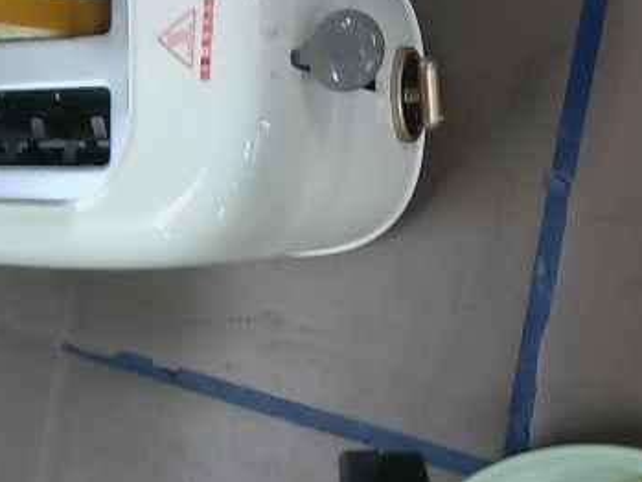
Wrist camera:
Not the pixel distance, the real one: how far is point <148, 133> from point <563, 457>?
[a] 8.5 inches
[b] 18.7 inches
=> [a]
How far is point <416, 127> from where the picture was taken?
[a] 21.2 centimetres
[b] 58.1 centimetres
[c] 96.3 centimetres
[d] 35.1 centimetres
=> [d]
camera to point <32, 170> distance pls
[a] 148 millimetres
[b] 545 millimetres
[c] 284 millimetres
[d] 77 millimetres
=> [c]
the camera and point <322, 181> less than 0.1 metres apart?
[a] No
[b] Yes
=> [a]
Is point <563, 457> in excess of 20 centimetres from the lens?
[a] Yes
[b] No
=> [a]
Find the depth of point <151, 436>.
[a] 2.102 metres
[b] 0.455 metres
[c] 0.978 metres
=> [b]
